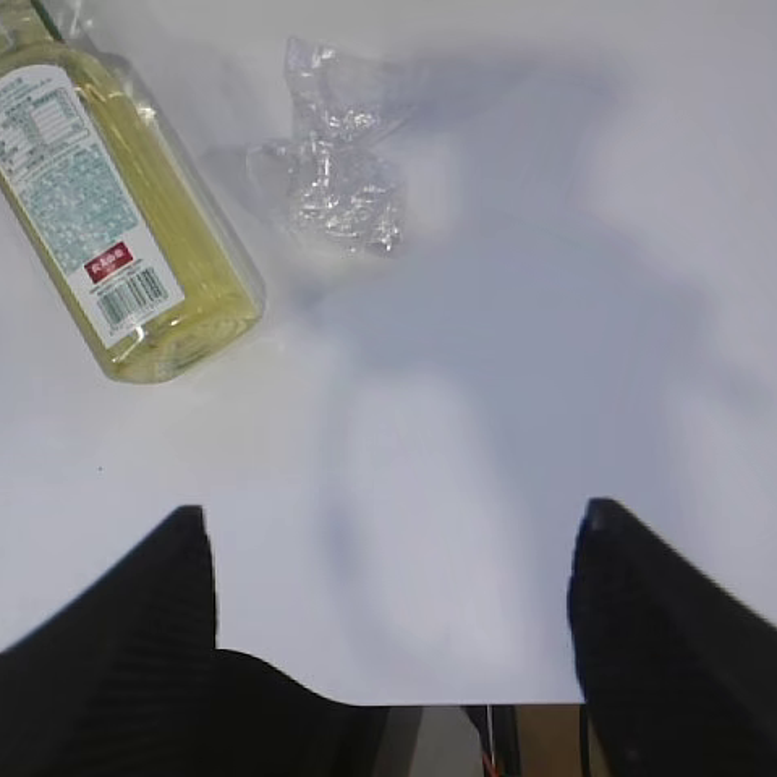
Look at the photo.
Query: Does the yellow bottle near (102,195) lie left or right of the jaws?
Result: left
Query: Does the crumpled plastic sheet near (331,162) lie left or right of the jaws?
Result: left
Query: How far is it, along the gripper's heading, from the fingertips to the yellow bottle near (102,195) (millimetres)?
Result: about 210 millimetres
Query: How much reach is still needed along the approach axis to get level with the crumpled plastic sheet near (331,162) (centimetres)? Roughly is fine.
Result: about 26 centimetres
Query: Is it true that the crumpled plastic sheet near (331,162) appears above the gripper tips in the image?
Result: yes
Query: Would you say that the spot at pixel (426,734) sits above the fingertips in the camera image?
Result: no
